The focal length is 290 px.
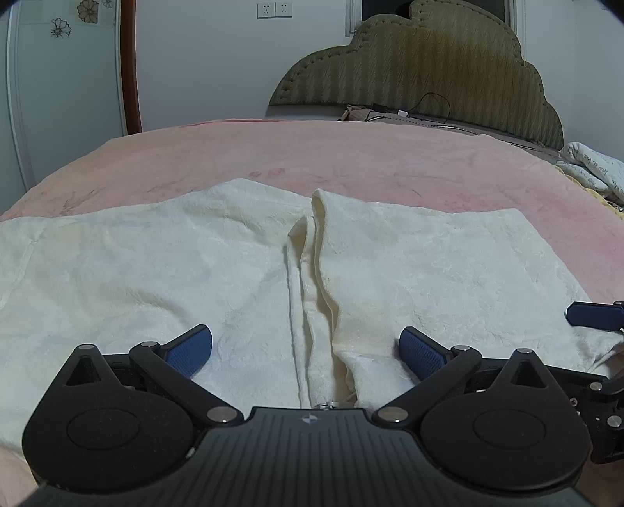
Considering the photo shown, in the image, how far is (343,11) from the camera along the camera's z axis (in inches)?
43.69

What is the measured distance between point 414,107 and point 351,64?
1.356ft

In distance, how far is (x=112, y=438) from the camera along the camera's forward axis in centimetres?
4.6

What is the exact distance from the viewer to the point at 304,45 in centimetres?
121.1

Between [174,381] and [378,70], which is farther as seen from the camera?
[378,70]

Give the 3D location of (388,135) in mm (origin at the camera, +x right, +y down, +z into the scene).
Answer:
(180, -285, 608)

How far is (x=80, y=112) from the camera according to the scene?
82.7cm

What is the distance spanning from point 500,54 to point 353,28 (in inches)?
36.36

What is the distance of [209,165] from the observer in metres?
0.40

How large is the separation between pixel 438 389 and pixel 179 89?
1707mm

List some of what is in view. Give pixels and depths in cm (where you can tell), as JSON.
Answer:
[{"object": "patterned pillow", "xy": [589, 168]}, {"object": "pink bedspread", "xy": [312, 156], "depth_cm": 44.5}, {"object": "padded olive headboard", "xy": [421, 66], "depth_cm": 123.0}]

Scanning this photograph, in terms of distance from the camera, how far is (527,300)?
187mm

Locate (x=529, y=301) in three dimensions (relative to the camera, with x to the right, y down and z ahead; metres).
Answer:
(0.180, 0.034, 0.187)

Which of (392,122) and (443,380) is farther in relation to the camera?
(392,122)

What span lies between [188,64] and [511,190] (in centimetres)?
157.2

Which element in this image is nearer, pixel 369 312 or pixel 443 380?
pixel 443 380

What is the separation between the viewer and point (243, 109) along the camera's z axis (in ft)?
4.54

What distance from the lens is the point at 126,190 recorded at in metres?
0.32
